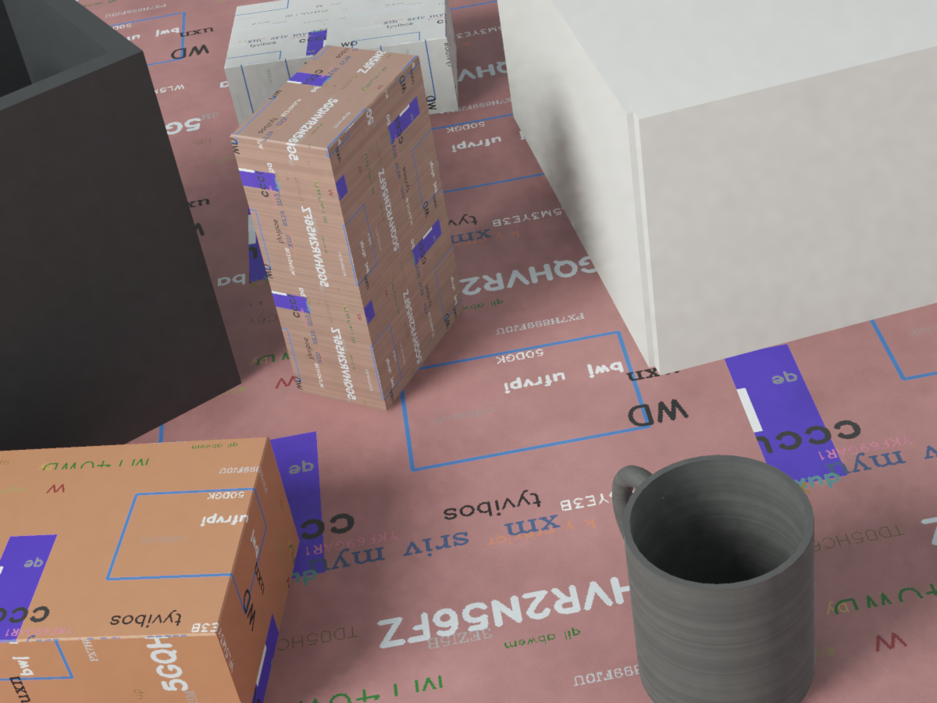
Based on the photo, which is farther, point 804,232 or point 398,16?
point 398,16

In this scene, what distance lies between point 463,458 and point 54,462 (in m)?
0.215

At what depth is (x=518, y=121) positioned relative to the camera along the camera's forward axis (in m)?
1.116

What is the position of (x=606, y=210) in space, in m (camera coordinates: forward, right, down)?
(0.900, 0.078, -0.080)

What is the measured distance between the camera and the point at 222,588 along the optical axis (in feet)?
2.295

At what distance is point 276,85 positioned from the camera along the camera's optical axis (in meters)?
1.133

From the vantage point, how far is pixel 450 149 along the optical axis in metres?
1.110

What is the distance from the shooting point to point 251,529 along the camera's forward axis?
739 mm

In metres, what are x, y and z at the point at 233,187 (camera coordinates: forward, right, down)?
(1.110, -0.165, -0.115)

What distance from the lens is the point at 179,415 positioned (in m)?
0.919

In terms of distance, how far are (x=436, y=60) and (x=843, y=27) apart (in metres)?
0.369

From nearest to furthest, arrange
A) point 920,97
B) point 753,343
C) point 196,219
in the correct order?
point 920,97 < point 753,343 < point 196,219

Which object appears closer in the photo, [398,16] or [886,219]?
[886,219]

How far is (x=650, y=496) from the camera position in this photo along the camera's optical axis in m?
0.694

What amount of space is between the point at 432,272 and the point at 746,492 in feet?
0.912

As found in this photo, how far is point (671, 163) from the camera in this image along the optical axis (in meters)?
0.805

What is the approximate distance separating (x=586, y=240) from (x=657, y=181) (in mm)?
176
